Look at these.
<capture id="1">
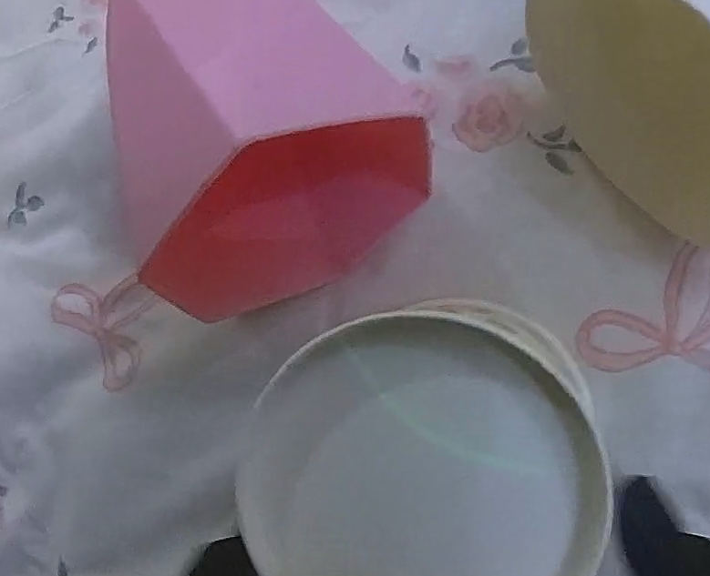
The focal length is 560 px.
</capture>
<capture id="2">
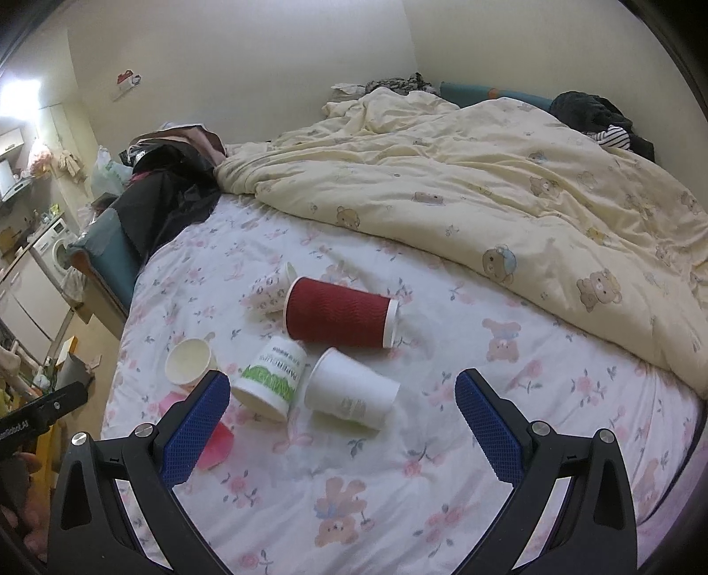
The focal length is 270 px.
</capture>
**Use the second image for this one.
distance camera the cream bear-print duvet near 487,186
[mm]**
It's about 438 millimeters away.

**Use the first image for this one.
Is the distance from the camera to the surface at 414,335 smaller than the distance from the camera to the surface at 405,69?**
yes

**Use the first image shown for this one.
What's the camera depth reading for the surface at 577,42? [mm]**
Approximately 99 millimeters.

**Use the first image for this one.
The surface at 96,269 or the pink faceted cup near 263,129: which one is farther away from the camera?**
The surface at 96,269 is farther.

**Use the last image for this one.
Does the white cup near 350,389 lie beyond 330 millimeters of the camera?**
no

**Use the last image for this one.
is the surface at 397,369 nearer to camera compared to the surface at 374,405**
no

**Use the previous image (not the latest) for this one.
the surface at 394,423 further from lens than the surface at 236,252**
no

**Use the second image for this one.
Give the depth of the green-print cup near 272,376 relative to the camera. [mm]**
Close to 263 millimeters.

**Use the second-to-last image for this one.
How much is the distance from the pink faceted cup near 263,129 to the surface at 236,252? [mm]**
Best guess: 32 millimeters.

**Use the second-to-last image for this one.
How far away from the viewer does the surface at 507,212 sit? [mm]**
133 millimeters.

